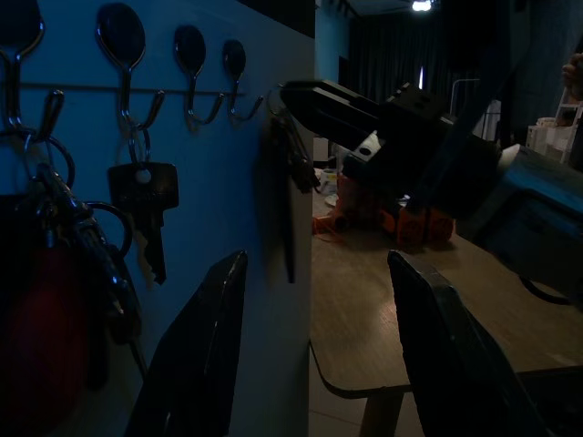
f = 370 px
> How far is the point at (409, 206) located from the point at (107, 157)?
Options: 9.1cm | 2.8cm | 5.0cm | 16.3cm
16.3cm
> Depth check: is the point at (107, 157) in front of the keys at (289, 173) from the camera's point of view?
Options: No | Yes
Yes
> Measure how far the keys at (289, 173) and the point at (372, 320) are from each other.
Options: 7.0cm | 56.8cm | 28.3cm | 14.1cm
28.3cm
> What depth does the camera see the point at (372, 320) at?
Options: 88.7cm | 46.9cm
46.9cm
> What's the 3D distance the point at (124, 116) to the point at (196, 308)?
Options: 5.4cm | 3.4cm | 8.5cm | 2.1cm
8.5cm
